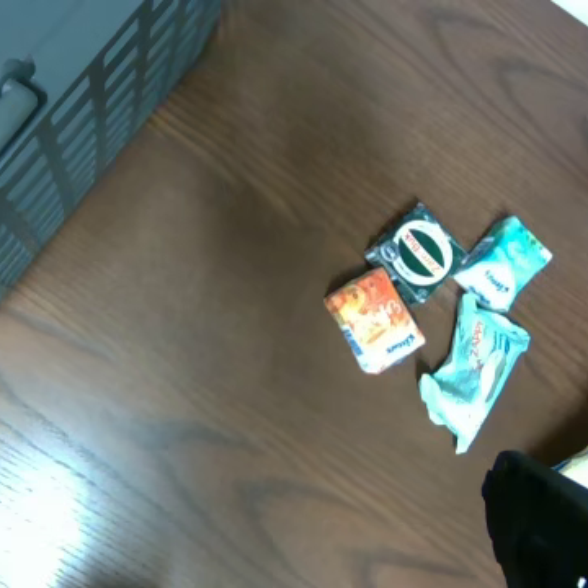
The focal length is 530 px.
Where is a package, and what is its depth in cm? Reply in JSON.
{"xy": [461, 389], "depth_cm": 44.1}
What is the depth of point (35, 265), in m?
0.42
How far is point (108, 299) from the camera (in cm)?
43.0
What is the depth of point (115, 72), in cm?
24.8
